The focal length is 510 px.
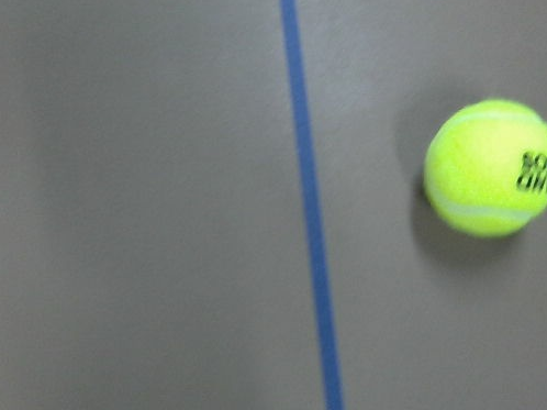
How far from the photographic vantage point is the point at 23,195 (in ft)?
0.959

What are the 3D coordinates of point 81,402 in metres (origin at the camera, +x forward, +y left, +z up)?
(0.270, 0.102, -0.106)

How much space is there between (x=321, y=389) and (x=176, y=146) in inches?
6.35

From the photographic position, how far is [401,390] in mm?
273

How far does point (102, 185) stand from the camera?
29.6 cm

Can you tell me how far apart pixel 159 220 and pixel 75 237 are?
48 millimetres

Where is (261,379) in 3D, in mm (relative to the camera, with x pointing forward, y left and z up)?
(274, 6, -96)

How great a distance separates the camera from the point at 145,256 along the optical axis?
28.7 centimetres

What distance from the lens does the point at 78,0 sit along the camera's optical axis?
12.70 inches

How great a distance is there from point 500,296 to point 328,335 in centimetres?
10.1

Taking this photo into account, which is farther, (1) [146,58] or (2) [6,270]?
(1) [146,58]

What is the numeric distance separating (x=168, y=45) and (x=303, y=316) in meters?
0.182

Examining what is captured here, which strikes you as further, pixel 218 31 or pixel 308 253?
pixel 218 31

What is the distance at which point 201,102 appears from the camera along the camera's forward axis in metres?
0.308

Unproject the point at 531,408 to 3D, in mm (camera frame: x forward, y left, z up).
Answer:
(272, -143, -113)

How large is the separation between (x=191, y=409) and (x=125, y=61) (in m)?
0.207

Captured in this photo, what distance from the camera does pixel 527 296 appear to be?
285mm

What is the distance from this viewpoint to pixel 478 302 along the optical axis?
284 mm

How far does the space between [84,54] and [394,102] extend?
19.0cm

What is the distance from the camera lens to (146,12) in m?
0.322

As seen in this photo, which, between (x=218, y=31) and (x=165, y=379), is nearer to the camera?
(x=165, y=379)
